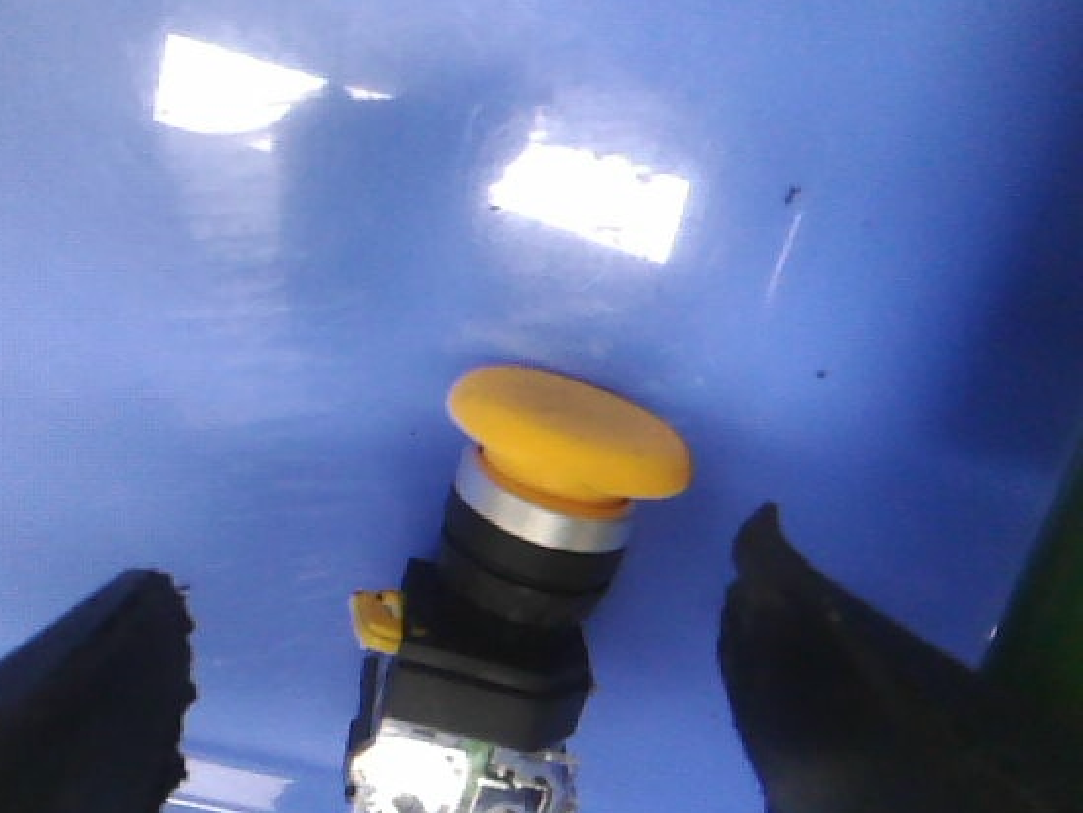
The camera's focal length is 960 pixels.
length of the yellow-headed button located at (559, 437) (millimetres): 37
